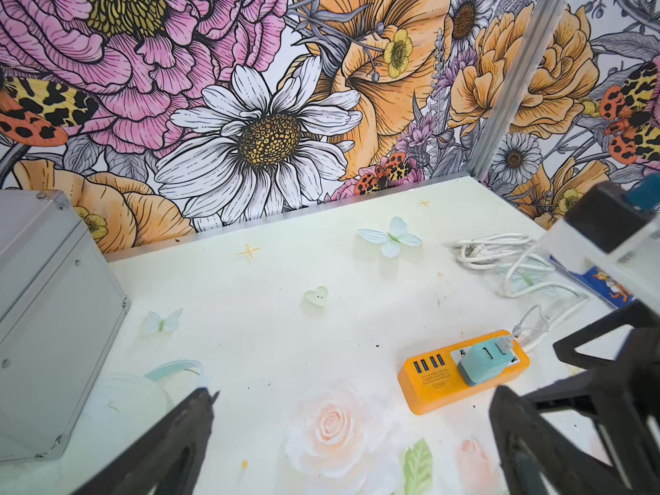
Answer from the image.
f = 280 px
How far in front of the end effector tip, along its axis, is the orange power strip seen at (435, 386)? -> Roughly 151 mm ahead of the tips.
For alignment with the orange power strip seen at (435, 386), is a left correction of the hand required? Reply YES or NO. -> NO
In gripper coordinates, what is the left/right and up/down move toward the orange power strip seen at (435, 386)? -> Shift 89 mm to the right and 185 mm down.
